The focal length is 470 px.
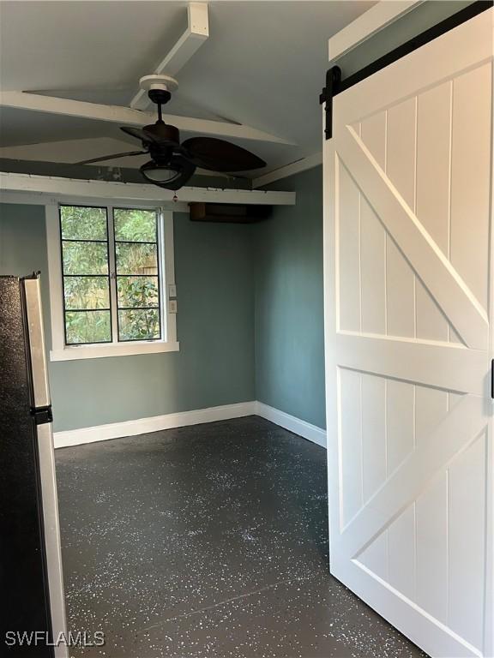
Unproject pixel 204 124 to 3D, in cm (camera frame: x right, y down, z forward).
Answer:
(-31, -151, 346)

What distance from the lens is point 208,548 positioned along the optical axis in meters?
2.52

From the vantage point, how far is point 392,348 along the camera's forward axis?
1825 millimetres

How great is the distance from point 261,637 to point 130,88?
10.5 ft

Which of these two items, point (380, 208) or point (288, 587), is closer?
point (380, 208)

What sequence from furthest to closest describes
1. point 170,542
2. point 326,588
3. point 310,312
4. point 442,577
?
point 310,312 > point 170,542 > point 326,588 > point 442,577

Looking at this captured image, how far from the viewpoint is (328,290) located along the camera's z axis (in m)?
2.16

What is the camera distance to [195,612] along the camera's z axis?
2020mm

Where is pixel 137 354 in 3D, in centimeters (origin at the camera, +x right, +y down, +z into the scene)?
(-104, 24, 447)

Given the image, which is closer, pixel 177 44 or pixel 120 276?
pixel 177 44

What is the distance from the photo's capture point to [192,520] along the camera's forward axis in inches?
111

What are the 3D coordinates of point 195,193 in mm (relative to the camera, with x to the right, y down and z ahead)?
(-405, -1078, 3721)

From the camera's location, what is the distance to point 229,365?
4.93 metres

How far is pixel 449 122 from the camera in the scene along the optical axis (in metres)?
1.54

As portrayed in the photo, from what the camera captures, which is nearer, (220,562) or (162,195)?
(220,562)

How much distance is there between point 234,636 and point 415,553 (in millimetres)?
788

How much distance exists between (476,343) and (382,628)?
4.11 feet

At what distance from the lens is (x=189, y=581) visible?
2238 millimetres

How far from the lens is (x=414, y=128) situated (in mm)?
1667

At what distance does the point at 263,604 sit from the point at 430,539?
82 centimetres

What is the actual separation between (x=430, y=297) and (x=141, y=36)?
194 centimetres

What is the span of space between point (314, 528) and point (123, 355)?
2.47m

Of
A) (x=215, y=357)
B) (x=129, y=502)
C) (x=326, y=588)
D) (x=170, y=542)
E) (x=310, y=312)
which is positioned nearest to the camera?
(x=326, y=588)
